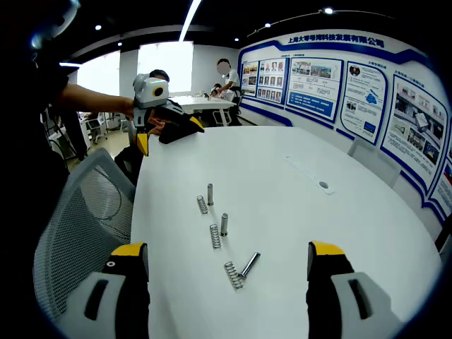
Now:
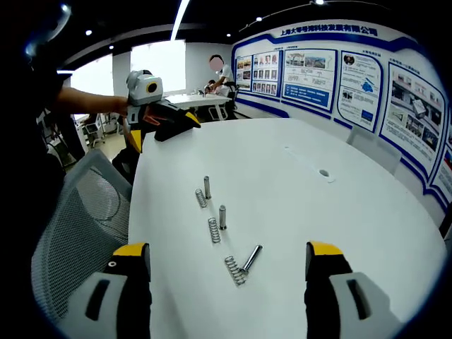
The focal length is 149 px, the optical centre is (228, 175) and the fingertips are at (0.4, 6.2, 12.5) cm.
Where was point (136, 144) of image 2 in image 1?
[143, 147]
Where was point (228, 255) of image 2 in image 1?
[228, 260]
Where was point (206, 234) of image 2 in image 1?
[207, 240]
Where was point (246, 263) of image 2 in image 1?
[245, 268]
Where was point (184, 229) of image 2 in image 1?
[186, 233]
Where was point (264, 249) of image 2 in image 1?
[262, 257]
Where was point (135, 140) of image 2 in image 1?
[142, 143]
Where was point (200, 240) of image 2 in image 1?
[201, 245]
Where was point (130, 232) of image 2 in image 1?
[132, 234]
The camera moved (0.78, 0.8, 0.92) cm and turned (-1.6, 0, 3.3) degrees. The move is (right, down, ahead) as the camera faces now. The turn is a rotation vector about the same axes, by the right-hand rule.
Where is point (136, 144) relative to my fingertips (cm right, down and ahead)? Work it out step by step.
Match in image 1: (143, 147)
Lens distortion: too large to triangulate
Estimated depth ≈ 25.4 cm
Right of the camera ≈ -18.4 cm
Down from the camera ≈ -6.1 cm
Offset = (right, down, depth) - fingertips = (-18.4, -6.1, 25.4) - (0.4, 6.2, 12.5) = (-18.8, -12.3, 12.9) cm
Is that point where the fingertips would close? no
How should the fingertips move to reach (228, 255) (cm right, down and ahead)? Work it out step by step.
Match in image 1: (228, 260)
Lens distortion: too large to triangulate
Estimated depth ≈ 22.9 cm
Right of the camera ≈ 0.0 cm
Down from the camera ≈ 13.7 cm
Offset = (right, down, depth) - fingertips = (0.0, 13.7, 22.9) - (0.4, 6.2, 12.5) = (-0.4, 7.5, 10.4) cm
Is that point where the fingertips would close? no
